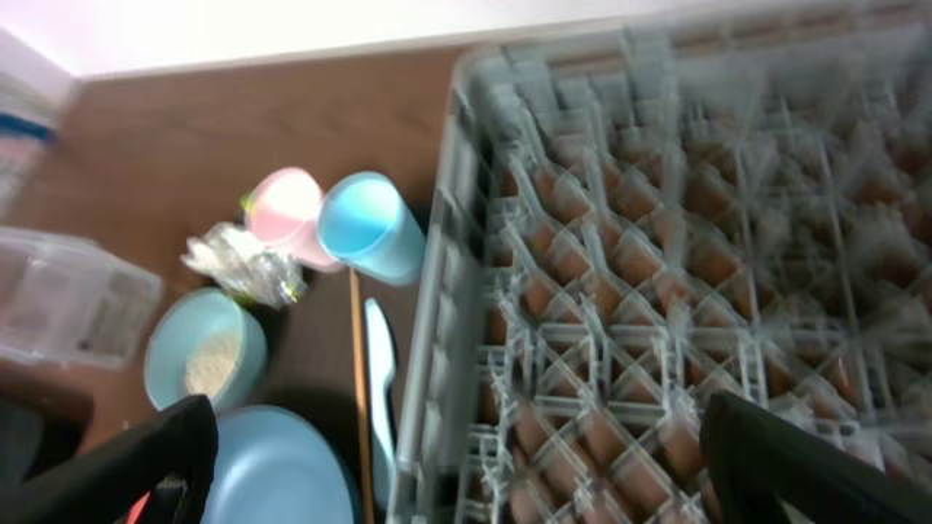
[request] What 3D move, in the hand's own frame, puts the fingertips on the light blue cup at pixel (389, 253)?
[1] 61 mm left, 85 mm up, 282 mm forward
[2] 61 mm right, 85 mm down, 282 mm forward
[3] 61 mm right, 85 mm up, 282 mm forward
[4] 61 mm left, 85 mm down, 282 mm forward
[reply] 4
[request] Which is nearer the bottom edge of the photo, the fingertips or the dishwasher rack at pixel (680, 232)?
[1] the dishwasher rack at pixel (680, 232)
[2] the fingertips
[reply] 2
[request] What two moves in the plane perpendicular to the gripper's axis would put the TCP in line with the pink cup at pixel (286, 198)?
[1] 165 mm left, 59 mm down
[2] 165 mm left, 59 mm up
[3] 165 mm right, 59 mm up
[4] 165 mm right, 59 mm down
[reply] 1
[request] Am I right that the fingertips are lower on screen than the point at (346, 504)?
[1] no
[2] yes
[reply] 1
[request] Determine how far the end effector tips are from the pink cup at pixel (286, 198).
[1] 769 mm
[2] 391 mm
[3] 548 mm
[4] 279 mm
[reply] 2
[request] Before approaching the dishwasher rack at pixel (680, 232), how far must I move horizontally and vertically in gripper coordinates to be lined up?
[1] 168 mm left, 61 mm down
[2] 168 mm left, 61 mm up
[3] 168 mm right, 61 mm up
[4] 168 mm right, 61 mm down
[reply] 4
